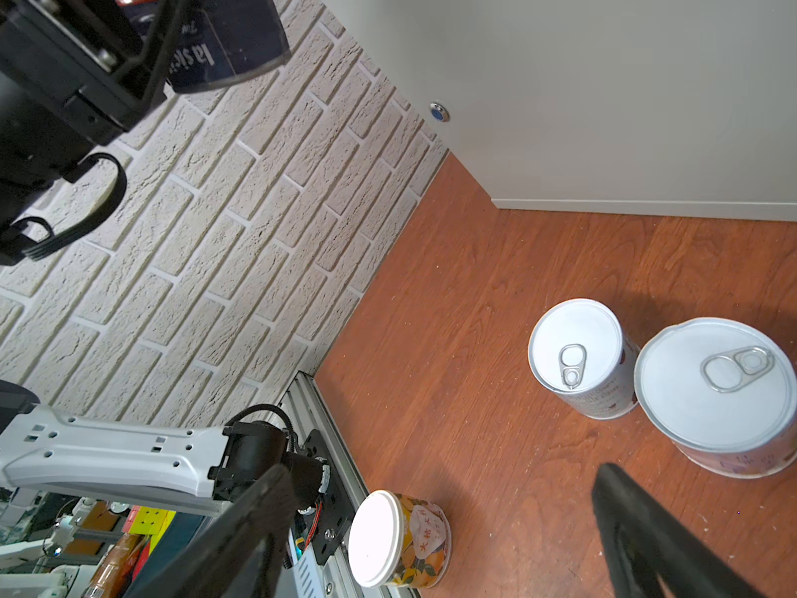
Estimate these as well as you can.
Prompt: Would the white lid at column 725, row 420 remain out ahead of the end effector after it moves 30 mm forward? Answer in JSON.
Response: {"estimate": true}

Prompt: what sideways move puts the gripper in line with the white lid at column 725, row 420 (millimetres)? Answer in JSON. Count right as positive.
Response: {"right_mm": 155}

